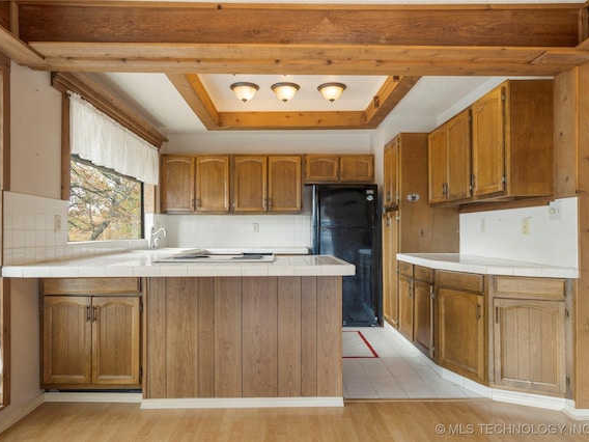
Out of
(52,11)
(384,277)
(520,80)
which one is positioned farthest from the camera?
(384,277)

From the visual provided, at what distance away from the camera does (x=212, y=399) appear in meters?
2.33

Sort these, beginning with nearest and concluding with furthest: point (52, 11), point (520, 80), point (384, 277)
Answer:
point (52, 11) < point (520, 80) < point (384, 277)

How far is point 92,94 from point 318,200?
248 cm

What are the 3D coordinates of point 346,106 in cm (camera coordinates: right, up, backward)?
(64, 140, -448)

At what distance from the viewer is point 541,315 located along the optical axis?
7.68ft

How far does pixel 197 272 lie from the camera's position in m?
2.07

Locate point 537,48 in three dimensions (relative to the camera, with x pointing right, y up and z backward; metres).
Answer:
(1.42, 1.01, -2.15)

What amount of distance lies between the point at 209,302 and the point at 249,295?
0.25 meters

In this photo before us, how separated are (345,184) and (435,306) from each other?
1959mm

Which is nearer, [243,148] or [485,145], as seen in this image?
[485,145]

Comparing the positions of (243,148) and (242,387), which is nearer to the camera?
(242,387)

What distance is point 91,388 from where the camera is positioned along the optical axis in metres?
2.38

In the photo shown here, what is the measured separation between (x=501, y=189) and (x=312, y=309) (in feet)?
5.13

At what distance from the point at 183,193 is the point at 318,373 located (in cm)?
305

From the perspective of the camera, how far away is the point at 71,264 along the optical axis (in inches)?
90.5

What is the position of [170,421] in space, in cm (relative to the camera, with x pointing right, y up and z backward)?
(-73, -119, -218)

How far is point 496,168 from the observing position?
2639 millimetres

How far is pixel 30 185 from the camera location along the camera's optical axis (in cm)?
237

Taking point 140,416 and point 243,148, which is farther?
point 243,148

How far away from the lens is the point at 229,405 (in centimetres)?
233

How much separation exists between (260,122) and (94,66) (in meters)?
2.39

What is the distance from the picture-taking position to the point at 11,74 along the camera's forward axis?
2.20 meters
